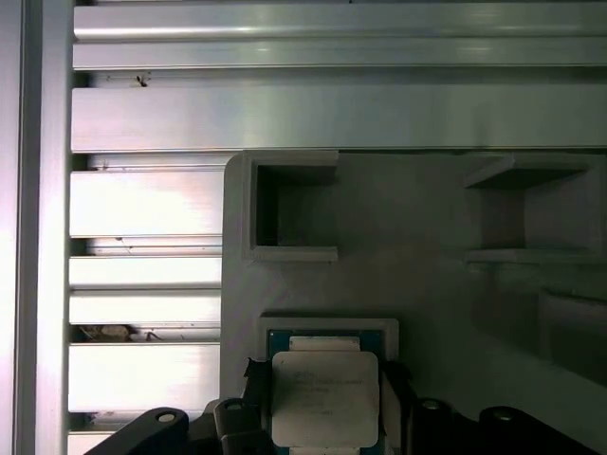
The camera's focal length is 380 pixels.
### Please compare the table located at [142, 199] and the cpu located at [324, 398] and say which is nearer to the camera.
cpu

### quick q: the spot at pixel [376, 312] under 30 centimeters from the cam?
Yes

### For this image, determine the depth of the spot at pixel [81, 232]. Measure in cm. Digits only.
17.4

